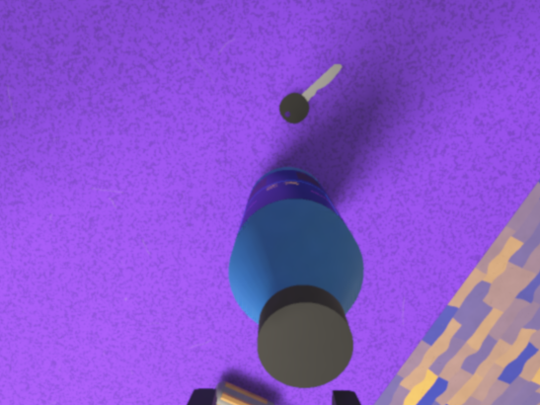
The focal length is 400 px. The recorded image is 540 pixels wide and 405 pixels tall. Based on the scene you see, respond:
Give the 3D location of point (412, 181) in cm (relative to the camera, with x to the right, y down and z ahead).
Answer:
(10.7, -1.6, 30.6)

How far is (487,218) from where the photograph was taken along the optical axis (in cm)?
31.2

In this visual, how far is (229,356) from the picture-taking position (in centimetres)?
34.1

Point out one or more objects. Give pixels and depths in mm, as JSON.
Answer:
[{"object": "bottle", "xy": [296, 260], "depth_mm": 149}, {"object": "key", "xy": [300, 101], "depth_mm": 292}]

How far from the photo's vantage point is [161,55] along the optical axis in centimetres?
28.9

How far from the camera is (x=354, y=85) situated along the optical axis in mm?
292

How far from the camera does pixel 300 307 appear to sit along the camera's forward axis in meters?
0.121

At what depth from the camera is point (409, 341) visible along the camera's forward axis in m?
0.335

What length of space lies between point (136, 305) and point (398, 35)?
28.7cm

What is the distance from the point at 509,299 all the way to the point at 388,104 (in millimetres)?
1011

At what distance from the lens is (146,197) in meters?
0.312

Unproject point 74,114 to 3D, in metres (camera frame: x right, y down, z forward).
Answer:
(-0.144, -0.065, 0.299)

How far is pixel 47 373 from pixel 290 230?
30.7 cm

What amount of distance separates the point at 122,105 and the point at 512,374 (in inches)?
49.97

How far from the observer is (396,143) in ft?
0.986
